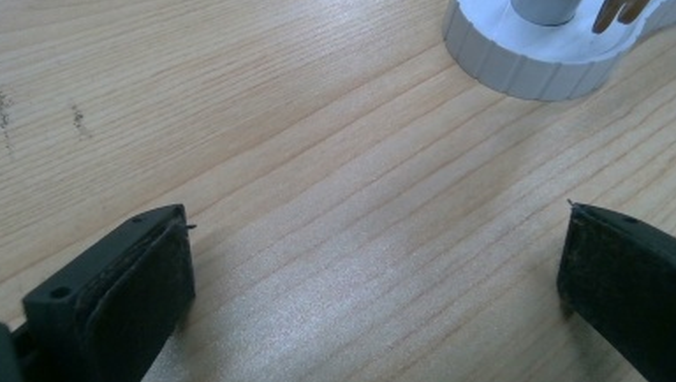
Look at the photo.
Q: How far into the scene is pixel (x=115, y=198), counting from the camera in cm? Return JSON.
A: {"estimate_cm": 10.7}
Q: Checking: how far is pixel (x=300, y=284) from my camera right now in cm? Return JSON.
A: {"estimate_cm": 9.6}
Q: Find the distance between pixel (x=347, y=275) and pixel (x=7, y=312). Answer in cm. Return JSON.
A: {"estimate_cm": 8.5}
